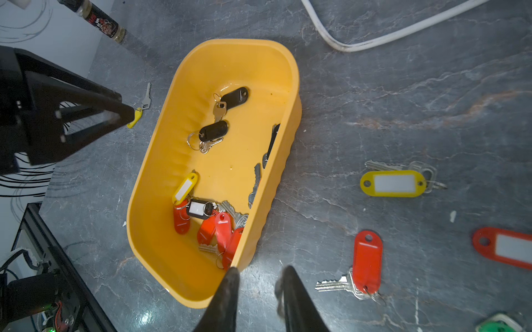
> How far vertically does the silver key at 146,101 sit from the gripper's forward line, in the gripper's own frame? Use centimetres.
up 2.9
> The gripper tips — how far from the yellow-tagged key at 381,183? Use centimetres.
13.8
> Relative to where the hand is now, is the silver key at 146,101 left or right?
left
